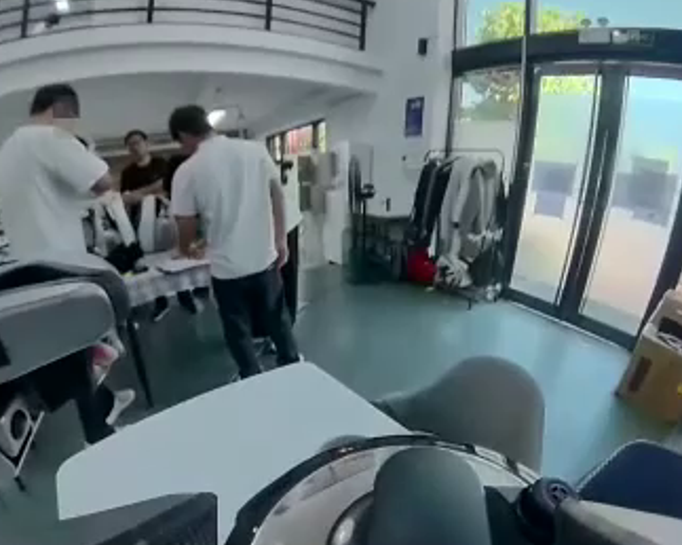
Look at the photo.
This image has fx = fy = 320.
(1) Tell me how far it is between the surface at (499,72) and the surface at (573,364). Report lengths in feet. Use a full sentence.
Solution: Taking depth into account, the surface at (499,72) and the surface at (573,364) are 11.4 ft apart.
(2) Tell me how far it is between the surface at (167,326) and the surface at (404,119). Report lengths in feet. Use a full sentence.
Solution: Taking depth into account, the surface at (167,326) and the surface at (404,119) are 13.5 ft apart.
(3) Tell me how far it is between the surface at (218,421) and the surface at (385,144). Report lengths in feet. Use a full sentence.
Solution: Taking depth into account, the surface at (218,421) and the surface at (385,144) are 16.5 ft apart.
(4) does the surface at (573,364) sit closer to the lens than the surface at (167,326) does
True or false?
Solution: True.
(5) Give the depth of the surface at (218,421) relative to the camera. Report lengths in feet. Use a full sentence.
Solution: Judging by eye, the surface at (218,421) is 2.1 ft from the camera.
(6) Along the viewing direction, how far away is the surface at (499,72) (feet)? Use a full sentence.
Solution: Along the camera's viewing axis, the surface at (499,72) is 11.4 ft out.
